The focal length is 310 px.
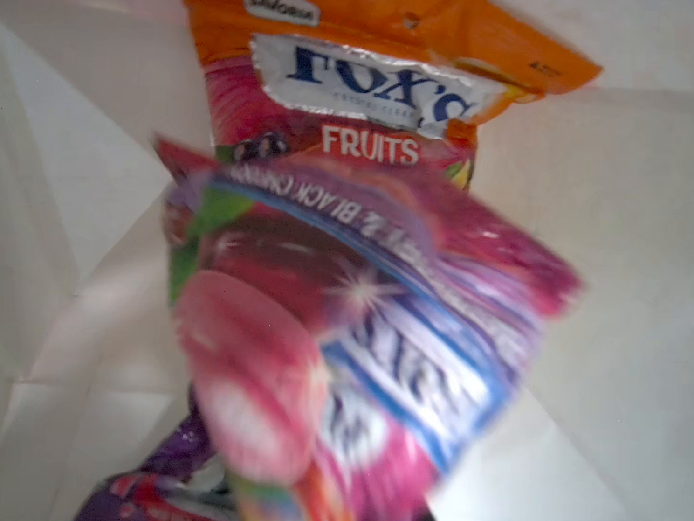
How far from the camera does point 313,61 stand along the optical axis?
11.8 cm

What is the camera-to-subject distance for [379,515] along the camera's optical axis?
69 millimetres

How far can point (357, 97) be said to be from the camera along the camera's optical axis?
125mm

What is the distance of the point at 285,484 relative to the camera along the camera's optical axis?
0.069 m

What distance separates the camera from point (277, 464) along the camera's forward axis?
0.070 meters

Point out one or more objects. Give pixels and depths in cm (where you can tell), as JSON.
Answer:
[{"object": "dark purple packet", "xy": [151, 510]}, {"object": "orange packet", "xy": [349, 78], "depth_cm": 12.2}, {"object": "purple-pink packet", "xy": [383, 321]}]

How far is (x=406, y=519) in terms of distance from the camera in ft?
0.212

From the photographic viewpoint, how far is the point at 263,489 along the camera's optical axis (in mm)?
68

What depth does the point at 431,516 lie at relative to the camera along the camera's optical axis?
67mm

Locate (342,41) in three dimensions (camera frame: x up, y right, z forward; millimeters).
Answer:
(73, -2, 119)
